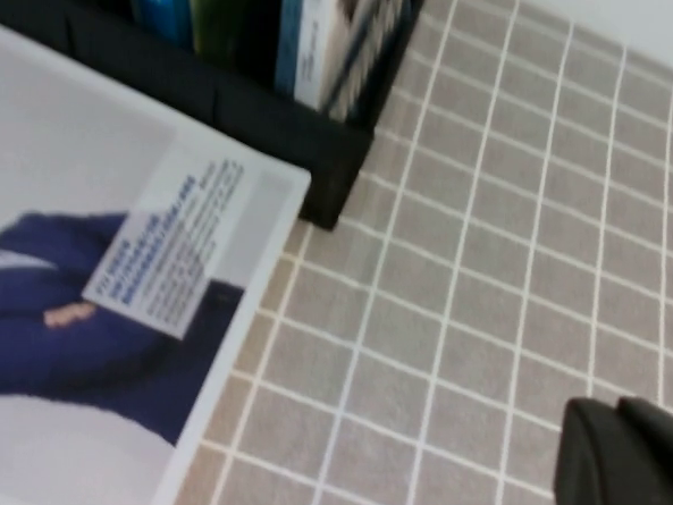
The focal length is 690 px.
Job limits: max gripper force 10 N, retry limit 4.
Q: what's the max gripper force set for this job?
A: The max gripper force is 10 N.
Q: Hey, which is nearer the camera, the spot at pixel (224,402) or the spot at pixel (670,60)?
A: The spot at pixel (224,402).
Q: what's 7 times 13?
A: It's 91.
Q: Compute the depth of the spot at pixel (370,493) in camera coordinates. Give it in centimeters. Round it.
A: 37 centimetres.
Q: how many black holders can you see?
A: There is one black holder.
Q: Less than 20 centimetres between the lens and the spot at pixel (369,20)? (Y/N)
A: N.
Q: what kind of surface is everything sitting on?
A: It's a grey tiled surface with pale grid lines.
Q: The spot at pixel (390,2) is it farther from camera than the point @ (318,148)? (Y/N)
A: Y.
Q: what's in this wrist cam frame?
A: A magazine or poster-like sheet showing a person in dark blue clothing lies beside a black holder with book-like items in it, on a grey tiled surface, with a dark gripper part at the lower right.
